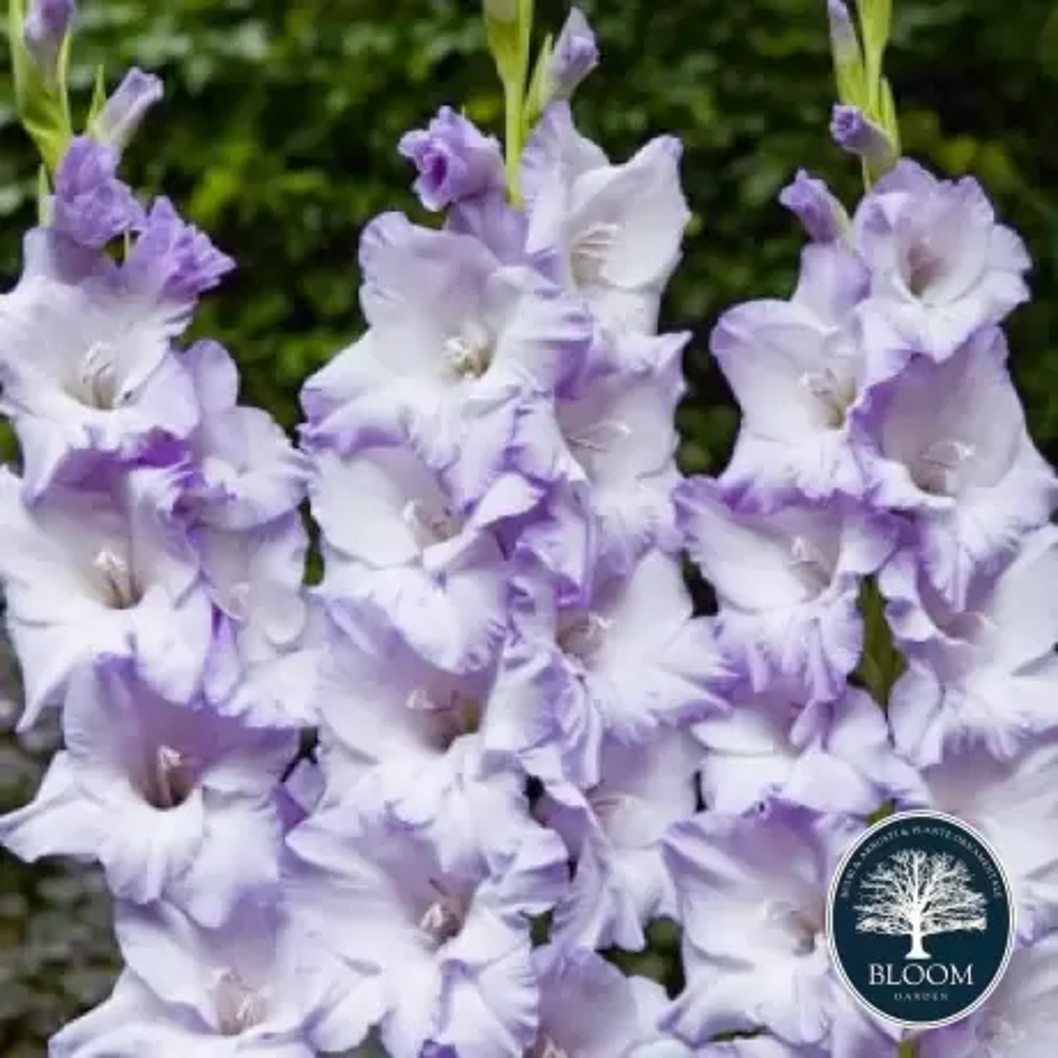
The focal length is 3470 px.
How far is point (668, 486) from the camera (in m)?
1.30
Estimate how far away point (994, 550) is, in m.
1.27
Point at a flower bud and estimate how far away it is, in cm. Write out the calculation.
Pixel: (454, 159)
Edges: (403, 139), (502, 185)
Span in pixels = sqrt((502 - 403)^2 + (185 - 139)^2) = 109 px
Physical span ≈ 3.9 cm
Distance = focal length * physical span / span in pixels = 3470 * 3.9 / 109 = 124.2 cm
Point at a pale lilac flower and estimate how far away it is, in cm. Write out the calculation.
Pixel: (445, 353)
Edges: (311, 445), (550, 284)
Span in pixels = sqrt((550 - 311)^2 + (445 - 284)^2) = 288 px
Physical span ≈ 10.6 cm
Distance = focal length * physical span / span in pixels = 3470 * 10.6 / 288 = 127.7 cm
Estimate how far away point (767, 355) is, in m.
1.30
